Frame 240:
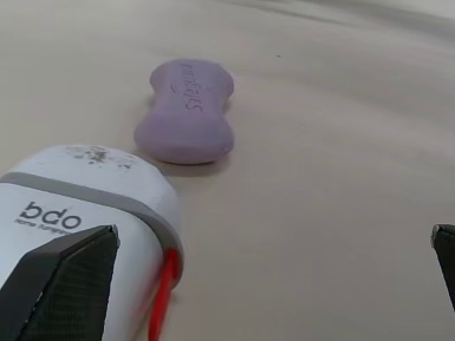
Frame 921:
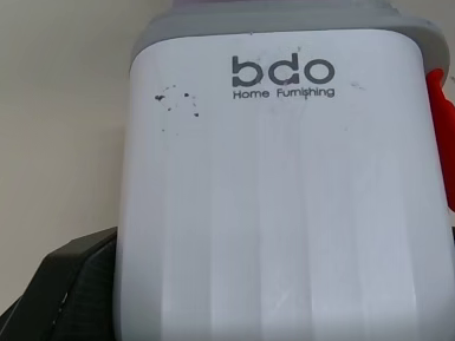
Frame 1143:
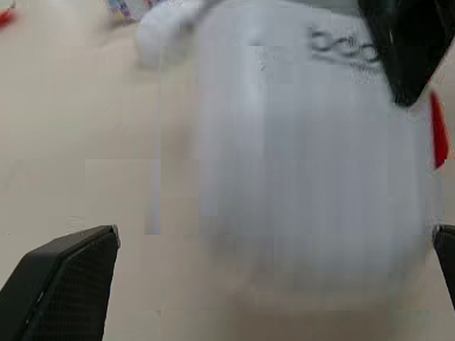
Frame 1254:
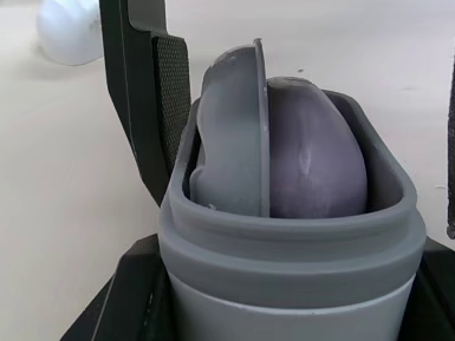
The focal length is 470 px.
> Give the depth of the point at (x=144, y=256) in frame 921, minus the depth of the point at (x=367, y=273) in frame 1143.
-2.5 cm
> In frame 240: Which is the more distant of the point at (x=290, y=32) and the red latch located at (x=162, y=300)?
The point at (x=290, y=32)
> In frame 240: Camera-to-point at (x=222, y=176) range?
Approximately 21.5 cm
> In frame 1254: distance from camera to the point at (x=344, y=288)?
Approximately 6.1 cm
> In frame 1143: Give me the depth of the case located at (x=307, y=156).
Approximately 10.2 cm
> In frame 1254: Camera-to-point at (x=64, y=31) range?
Approximately 26.6 cm
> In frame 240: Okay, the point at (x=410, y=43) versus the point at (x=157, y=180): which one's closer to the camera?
The point at (x=157, y=180)
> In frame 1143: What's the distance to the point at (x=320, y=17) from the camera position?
Approximately 11.7 cm
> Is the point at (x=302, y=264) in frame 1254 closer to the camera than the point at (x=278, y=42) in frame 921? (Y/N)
Y
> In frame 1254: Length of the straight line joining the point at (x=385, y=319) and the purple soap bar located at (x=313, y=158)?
Approximately 2.7 cm
